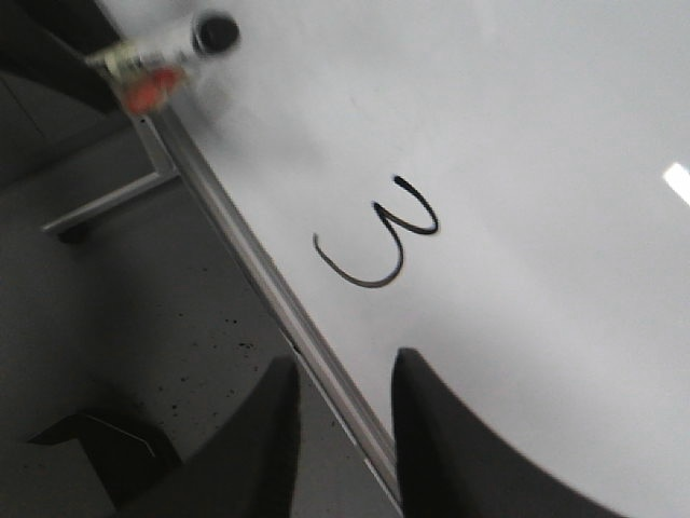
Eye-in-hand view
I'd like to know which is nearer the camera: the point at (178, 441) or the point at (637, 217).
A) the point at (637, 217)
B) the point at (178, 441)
A) the point at (637, 217)

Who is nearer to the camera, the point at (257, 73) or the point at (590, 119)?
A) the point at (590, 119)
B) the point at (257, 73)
A) the point at (590, 119)

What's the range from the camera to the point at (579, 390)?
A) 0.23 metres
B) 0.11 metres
A) 0.23 metres

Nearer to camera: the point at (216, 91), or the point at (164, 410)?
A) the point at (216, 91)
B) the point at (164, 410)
A) the point at (216, 91)

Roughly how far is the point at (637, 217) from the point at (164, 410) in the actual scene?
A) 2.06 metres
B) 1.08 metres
B) 1.08 metres

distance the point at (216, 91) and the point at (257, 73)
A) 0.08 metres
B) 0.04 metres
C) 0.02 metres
B) 0.04 metres

